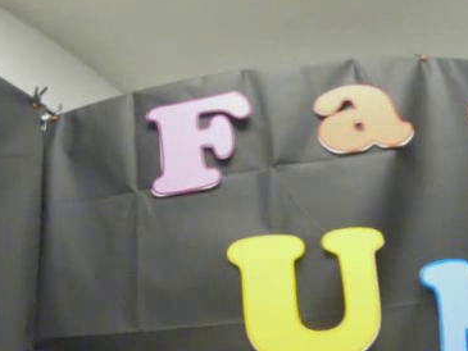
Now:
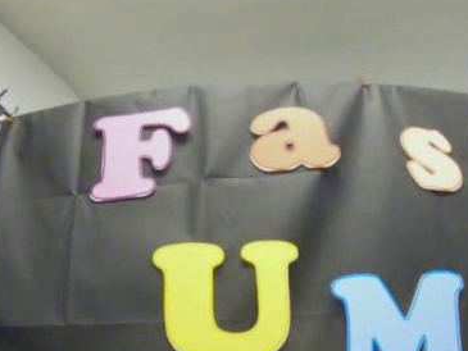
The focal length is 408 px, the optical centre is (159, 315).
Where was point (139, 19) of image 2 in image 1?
[170, 10]
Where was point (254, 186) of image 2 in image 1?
[328, 170]
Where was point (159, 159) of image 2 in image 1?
[222, 148]
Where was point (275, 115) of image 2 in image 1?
[337, 95]
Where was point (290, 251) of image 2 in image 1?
[375, 238]
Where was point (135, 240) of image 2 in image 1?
[204, 236]
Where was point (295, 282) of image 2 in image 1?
[382, 271]
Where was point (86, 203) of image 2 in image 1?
[148, 199]
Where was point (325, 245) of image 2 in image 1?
[408, 230]
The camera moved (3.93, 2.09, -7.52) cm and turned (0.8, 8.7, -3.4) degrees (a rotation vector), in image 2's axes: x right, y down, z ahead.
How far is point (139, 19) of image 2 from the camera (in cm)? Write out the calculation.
Match in image 1: (170, 10)
Lens distortion: too large to triangulate
Depth by eye ≈ 199.7 cm
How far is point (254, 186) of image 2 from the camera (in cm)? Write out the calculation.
Match in image 1: (328, 170)
Lens distortion: too large to triangulate
Depth by eye ≈ 97.9 cm
